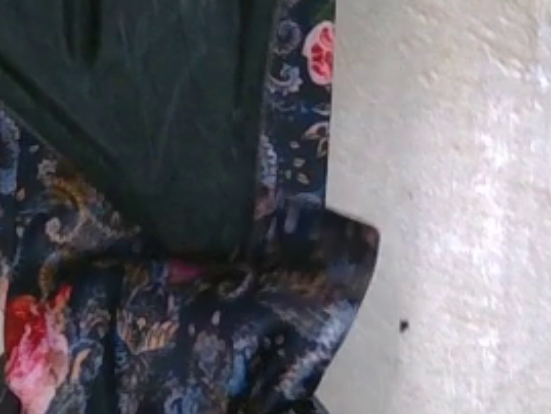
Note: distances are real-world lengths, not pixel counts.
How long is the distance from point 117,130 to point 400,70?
7.9 centimetres

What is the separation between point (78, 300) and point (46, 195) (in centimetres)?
1.9

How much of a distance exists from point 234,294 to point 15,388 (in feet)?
0.108

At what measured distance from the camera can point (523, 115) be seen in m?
0.178

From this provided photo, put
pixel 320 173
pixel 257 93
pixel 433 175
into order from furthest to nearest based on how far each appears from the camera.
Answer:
pixel 433 175, pixel 320 173, pixel 257 93

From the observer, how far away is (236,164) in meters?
0.117

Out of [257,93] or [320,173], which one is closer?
[257,93]

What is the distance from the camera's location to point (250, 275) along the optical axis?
0.129 m

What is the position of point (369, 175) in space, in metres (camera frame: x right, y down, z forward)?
(0.017, -0.006, 0.171)

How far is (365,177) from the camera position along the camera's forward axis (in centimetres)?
17.1

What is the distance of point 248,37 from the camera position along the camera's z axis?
108 mm

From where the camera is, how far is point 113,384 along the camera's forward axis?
0.120 m

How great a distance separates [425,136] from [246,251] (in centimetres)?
5.9

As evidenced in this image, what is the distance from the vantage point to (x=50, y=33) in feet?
0.343

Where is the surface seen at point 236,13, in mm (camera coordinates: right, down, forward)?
(-5, -23, 107)

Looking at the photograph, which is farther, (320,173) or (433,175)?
(433,175)

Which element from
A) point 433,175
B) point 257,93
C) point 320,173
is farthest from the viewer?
point 433,175

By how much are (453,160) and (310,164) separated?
0.042 m

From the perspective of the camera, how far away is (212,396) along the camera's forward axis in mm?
119

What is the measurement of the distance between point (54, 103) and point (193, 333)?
0.037m

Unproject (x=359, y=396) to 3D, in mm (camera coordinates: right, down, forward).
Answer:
(15, 35, 164)

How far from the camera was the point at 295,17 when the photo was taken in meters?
0.148
